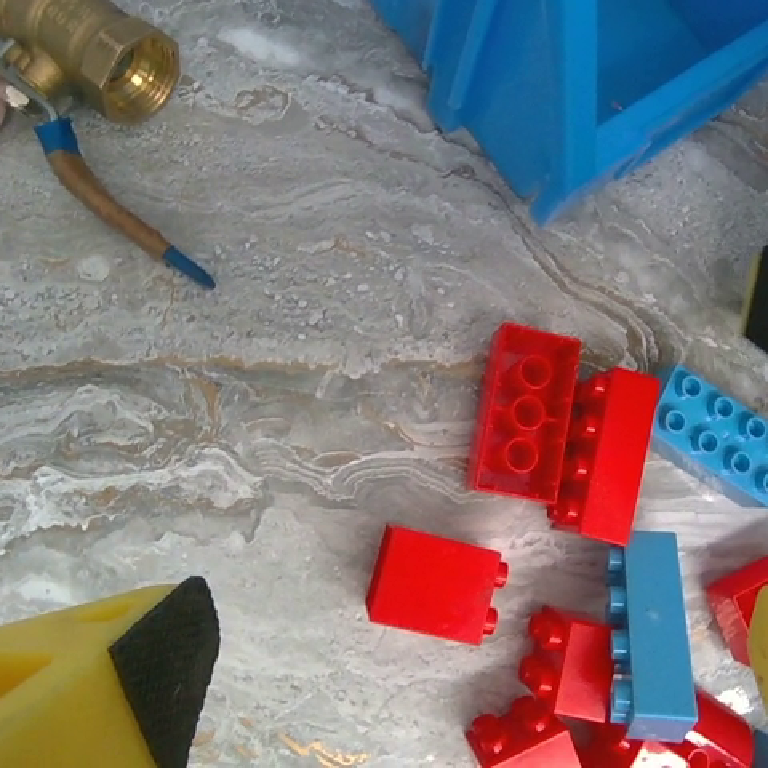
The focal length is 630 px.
### Left or right: which way does the lone red block seen at (434,584) travel to reach the brass fitting in this shot?
[A] right
[B] left
[B]

### Assuming the brass fitting stays put, should the lone red block seen at (434,584) be carried down or up in the picture to reach it?
[A] up
[B] down
[A]

### Does forward motion of 38 centimetres put the gripper's fingertips on the far side of the point level with the brass fitting?
[A] Yes
[B] No
[A]

